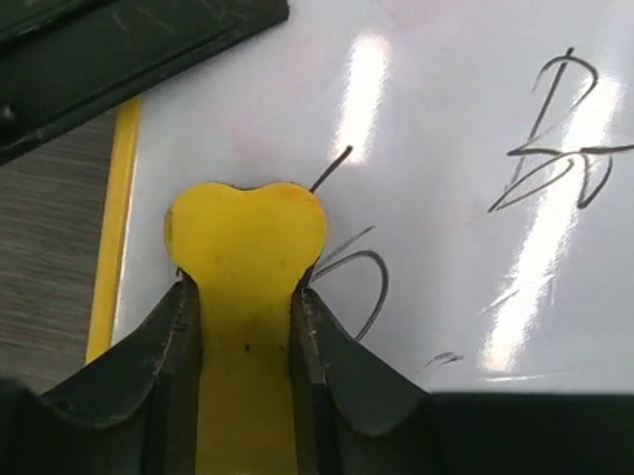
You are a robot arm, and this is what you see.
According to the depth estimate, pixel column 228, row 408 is 5.5 inches from the camera.
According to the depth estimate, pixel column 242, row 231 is 5.4 inches from the camera.
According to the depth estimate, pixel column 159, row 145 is 5.8 inches from the camera.
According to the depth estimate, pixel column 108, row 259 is 6.0 inches from the camera.
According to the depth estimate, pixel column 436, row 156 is 5.8 inches from the camera.
